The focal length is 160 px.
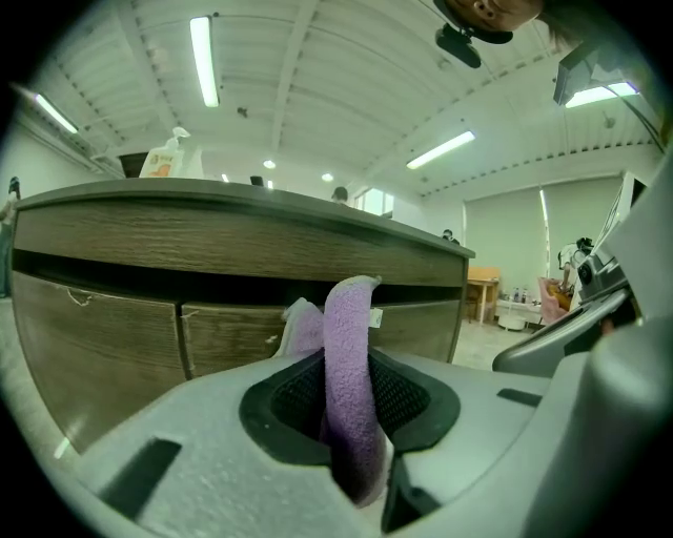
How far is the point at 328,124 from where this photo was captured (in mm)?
1960

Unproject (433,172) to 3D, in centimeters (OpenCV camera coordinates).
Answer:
(194.4, -205.5, 283.3)

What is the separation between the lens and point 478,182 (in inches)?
100.96

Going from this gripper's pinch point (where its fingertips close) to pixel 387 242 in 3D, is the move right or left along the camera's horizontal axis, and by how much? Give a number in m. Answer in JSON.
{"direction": "right", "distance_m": 0.038}

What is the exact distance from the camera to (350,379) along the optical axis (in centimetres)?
7.8

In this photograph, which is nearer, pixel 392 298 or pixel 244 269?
pixel 244 269

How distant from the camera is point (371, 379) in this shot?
0.082 m

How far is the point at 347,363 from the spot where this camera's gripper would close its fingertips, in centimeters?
3.1

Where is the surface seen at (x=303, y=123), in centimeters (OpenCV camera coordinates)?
(-61.9, -227.1, 193.0)

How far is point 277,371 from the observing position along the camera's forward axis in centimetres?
6.6

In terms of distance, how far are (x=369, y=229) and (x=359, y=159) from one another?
3.436 m

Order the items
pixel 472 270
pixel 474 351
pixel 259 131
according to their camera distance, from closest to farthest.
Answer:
pixel 474 351, pixel 259 131, pixel 472 270

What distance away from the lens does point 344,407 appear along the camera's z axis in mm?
75

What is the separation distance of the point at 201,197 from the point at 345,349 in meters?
0.141

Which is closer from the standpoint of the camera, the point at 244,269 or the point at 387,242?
the point at 244,269

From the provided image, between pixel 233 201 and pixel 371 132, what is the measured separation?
9.690 feet

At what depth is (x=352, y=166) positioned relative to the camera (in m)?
3.078

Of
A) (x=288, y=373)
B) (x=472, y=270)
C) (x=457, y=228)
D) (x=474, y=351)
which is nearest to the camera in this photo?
(x=288, y=373)

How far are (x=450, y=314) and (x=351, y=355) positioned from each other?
235 mm

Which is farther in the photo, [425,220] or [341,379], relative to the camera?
[425,220]

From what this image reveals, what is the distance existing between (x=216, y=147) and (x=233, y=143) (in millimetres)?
339

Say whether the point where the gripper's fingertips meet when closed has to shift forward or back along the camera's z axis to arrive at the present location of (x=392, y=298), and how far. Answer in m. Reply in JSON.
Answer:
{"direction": "forward", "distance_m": 0.067}

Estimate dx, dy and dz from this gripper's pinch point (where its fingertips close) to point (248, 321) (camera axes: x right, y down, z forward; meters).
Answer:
(-0.083, -0.011, 0.002)

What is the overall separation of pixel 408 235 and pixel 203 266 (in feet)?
0.624

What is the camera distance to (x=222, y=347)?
102 millimetres

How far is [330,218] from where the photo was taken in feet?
0.425

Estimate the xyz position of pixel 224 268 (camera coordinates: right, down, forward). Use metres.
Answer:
(-0.086, 0.000, 0.099)
